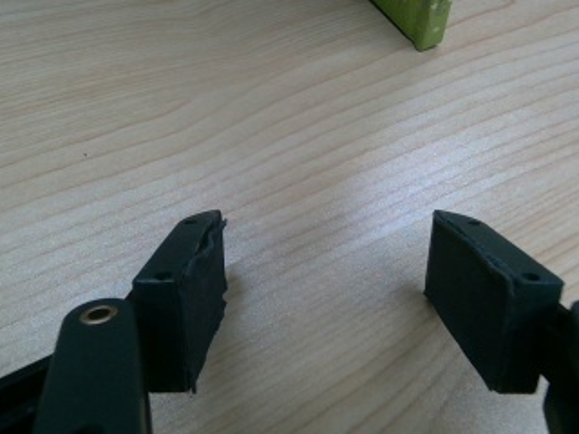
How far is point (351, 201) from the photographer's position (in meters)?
0.123

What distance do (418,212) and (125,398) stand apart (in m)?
0.099

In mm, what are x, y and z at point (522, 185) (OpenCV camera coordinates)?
(76, -10, 128)

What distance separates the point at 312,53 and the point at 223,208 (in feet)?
0.261

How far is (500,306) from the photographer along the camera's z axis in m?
0.064

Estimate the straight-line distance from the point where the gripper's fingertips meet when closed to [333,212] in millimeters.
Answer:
12

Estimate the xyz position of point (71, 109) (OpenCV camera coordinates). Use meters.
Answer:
(-0.078, -0.039, 0.140)

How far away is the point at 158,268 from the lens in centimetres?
6.8

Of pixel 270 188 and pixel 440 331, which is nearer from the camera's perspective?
pixel 440 331

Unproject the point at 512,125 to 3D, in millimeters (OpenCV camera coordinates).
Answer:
(81, -33, 141)

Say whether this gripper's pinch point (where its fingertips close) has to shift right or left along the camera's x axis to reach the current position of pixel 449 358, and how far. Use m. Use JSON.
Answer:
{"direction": "right", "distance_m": 0.031}

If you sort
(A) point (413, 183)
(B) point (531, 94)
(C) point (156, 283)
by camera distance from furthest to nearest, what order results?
(B) point (531, 94)
(A) point (413, 183)
(C) point (156, 283)

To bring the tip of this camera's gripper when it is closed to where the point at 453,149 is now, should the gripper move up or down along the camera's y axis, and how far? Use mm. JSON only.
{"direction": "up", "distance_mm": 31}

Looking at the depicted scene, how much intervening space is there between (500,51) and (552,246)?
0.091m

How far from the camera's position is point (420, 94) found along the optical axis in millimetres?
148

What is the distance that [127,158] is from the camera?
13.0 centimetres

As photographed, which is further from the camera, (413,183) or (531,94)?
(531,94)

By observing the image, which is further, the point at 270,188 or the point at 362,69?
the point at 362,69

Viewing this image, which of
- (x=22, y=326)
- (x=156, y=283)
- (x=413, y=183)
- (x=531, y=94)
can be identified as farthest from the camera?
(x=531, y=94)

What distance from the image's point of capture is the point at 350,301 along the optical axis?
107mm

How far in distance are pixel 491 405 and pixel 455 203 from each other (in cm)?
5.8

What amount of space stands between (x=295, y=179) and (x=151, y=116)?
0.189ft

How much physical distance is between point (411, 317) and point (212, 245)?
0.058 m

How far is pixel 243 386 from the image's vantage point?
0.095 meters

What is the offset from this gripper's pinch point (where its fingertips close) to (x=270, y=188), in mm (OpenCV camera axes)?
(-15, -17, 11)

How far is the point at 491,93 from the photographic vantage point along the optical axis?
15.0 centimetres

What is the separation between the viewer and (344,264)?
112mm
